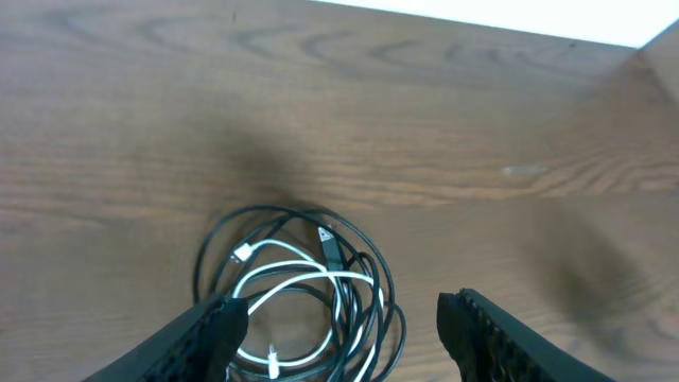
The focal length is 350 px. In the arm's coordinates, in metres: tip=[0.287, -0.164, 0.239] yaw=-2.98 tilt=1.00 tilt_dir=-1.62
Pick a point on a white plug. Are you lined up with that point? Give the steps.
White plug: pixel (272, 362)
Where the gripper would land, going straight down: (254, 360)
Offset right in the image ≈ 0.016 m
Offset up in the image ≈ -0.002 m
Image right, in the arm's axes = (cos(yaw), sin(yaw)) = (cos(-2.98), sin(-2.98)) = (-0.987, -0.161)
Image up, in the arm's axes = (-sin(yaw), cos(yaw)) = (0.161, -0.987)
Move = offset right × image right + offset up × image up = 0.016 × (-0.987, -0.161) + (-0.002) × (0.161, -0.987) = (-0.016, -0.001) m
Target = tip + move = (0.287, -0.164) + (-0.016, -0.001) = (0.271, -0.165) m
Length of the move = √((-0.016)² + (-0.001)²) = 0.016 m
Lined up (within 0.02 m)? 0.016 < 0.02, so yes
